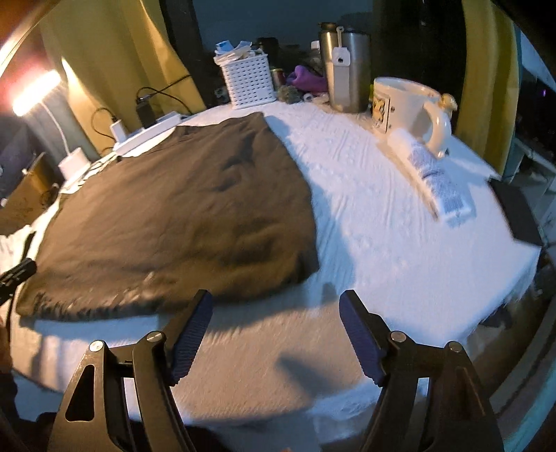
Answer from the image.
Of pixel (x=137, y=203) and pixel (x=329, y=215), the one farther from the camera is pixel (x=137, y=203).
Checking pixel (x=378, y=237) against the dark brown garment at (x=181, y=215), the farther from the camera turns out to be the dark brown garment at (x=181, y=215).
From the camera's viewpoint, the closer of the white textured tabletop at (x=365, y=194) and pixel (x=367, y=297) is pixel (x=367, y=297).
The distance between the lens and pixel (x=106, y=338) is 126 mm.
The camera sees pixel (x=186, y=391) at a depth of 103 mm.
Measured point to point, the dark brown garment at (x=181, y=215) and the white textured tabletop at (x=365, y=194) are 182 mm apart.
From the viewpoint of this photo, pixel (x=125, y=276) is 167 mm away.
